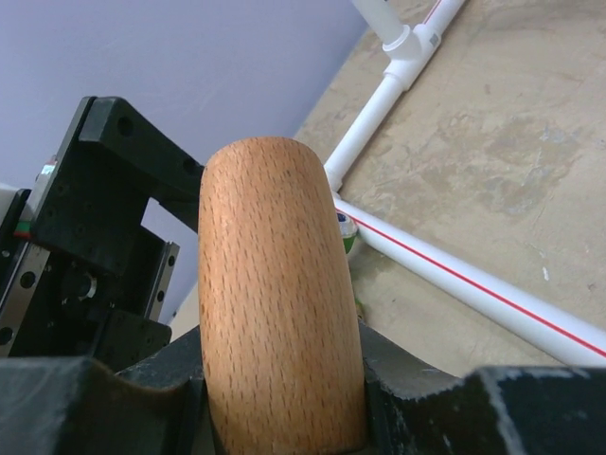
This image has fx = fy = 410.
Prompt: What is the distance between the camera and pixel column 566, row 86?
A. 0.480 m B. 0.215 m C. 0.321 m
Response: C.

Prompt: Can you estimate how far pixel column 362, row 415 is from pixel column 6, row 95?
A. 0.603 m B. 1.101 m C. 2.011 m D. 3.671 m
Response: A.

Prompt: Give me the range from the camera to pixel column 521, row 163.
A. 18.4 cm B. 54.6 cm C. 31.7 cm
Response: C.

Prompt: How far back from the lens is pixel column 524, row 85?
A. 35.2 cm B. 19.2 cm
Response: A.

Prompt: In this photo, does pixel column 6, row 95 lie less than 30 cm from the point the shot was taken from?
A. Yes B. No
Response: B.

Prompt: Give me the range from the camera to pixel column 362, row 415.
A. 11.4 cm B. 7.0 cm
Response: B.

